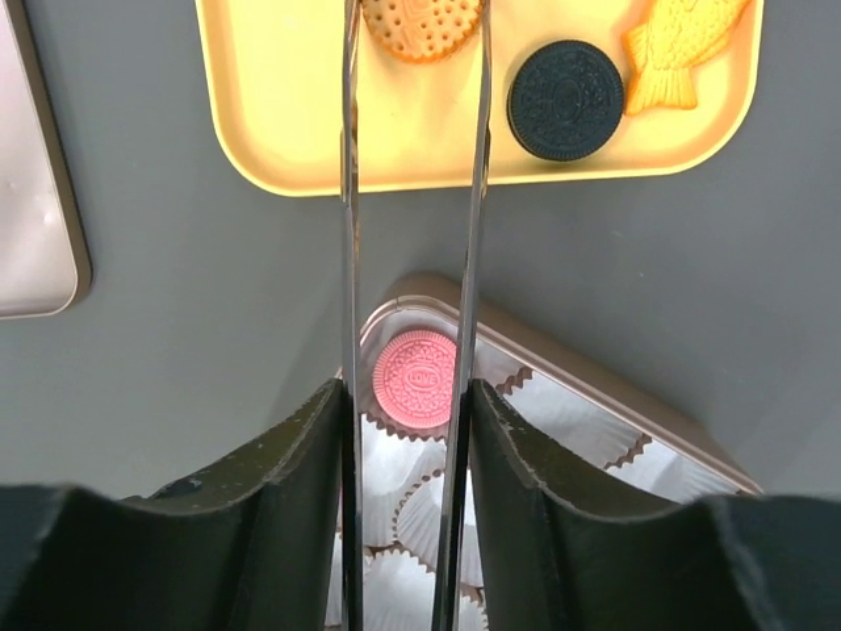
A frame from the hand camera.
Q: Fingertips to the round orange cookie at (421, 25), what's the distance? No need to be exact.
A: 15 cm
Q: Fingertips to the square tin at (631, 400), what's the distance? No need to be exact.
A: 12 cm
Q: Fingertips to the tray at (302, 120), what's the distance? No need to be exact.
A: 14 cm
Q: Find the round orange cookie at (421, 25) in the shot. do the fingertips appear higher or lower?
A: lower
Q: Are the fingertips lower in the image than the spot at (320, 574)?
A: no
